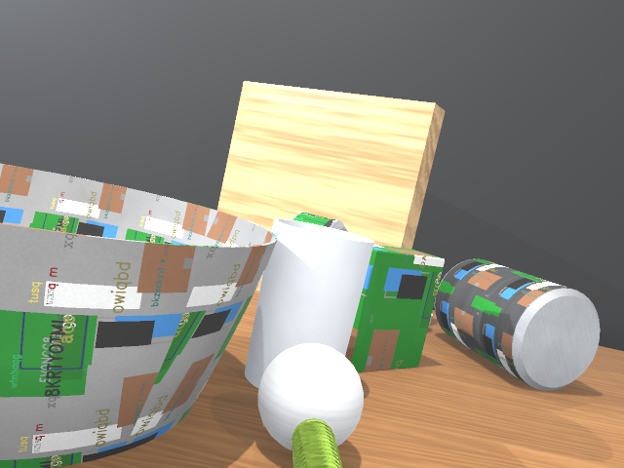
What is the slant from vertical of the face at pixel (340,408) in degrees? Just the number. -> 13
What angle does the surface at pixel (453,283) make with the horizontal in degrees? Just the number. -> 67
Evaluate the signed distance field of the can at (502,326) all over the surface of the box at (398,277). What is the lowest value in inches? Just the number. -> 2.1
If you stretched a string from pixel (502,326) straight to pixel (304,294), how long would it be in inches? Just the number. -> 7.1
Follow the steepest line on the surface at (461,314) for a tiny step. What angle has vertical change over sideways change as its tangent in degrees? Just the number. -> 82
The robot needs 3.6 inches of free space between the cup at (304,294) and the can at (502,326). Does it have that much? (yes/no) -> Yes
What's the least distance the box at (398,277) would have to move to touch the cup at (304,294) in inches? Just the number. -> 0.7
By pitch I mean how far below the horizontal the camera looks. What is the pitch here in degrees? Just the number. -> 5
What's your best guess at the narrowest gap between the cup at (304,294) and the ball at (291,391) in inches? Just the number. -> 0.9
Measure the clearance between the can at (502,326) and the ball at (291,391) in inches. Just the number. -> 6.9
